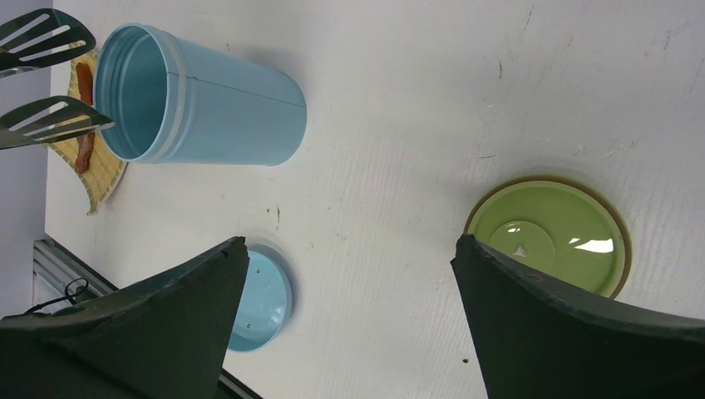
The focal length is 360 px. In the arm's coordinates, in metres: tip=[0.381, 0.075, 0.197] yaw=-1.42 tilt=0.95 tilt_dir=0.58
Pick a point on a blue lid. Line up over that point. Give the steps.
Blue lid: at (265, 301)
Going straight down, the gripper lands at: (459, 213)
Error right in the picture ≈ -0.219 m
Error up in the picture ≈ -0.108 m
Picture right, in the arm's axes = (cos(yaw), sin(yaw)) = (cos(-1.42), sin(-1.42)) = (0.150, -0.989)
Picture up, in the arm's axes = (-sin(yaw), cos(yaw)) = (0.989, 0.150)
Move = error right * picture right + error up * picture up = -0.219 * (0.150, -0.989) + (-0.108) * (0.989, 0.150) = (-0.140, 0.200) m
Target = tip + move = (0.381, 0.075) + (-0.140, 0.200) = (0.241, 0.275) m
Distance to move = sqrt((-0.140)^2 + 0.200^2) = 0.244 m
Lined up to begin with (within 0.02 m)? 0.244 >= 0.02, so no
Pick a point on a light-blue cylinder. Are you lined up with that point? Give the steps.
Light-blue cylinder: at (204, 108)
Going straight down, the gripper lands at: (459, 213)
Error right in the picture ≈ -0.159 m
Error up in the picture ≈ 0.084 m
Picture right, in the arm's axes = (cos(yaw), sin(yaw)) = (cos(-1.42), sin(-1.42)) = (0.150, -0.989)
Picture up, in the arm's axes = (-sin(yaw), cos(yaw)) = (0.989, 0.150)
Move = error right * picture right + error up * picture up = -0.159 * (0.150, -0.989) + 0.084 * (0.989, 0.150) = (0.059, 0.170) m
Target = tip + move = (0.381, 0.075) + (0.059, 0.170) = (0.440, 0.245) m
Distance to move = sqrt(0.059^2 + 0.170^2) = 0.180 m
Lined up (within 0.02 m)? 0.180 >= 0.02, so no
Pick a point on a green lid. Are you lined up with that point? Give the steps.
Green lid: at (542, 218)
Going straight down, the gripper lands at: (459, 213)
Error right in the picture ≈ 0.064 m
Error up in the picture ≈ -0.001 m
Picture right, in the arm's axes = (cos(yaw), sin(yaw)) = (cos(-1.42), sin(-1.42)) = (0.150, -0.989)
Picture up, in the arm's axes = (-sin(yaw), cos(yaw)) = (0.989, 0.150)
Move = error right * picture right + error up * picture up = 0.064 * (0.150, -0.989) + (-0.001) * (0.989, 0.150) = (0.009, -0.063) m
Target = tip + move = (0.381, 0.075) + (0.009, -0.063) = (0.390, 0.012) m
Distance to move = sqrt(0.009^2 + (-0.063)^2) = 0.064 m
Lined up (within 0.02 m)? 0.064 >= 0.02, so no
